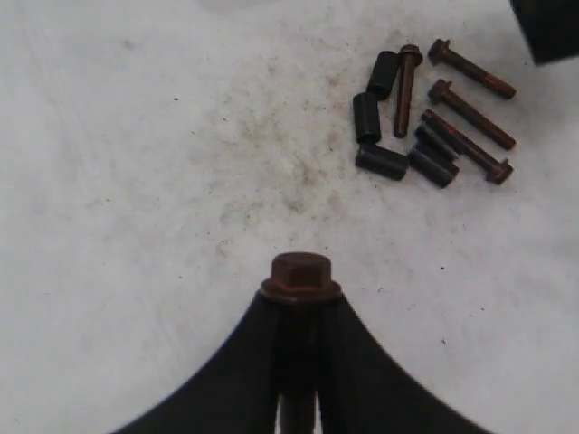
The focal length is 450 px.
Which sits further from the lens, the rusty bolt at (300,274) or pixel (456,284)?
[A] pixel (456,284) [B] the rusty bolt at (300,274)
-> [A]
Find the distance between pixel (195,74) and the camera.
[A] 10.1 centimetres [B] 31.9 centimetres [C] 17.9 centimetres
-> [B]
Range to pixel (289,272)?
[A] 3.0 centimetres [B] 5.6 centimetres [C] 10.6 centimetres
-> [C]
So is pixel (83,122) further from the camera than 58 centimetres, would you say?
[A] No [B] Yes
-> [A]
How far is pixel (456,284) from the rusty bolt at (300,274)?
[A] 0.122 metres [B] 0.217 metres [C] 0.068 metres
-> [B]
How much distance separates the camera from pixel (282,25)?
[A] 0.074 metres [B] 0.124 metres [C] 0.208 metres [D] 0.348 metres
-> [D]
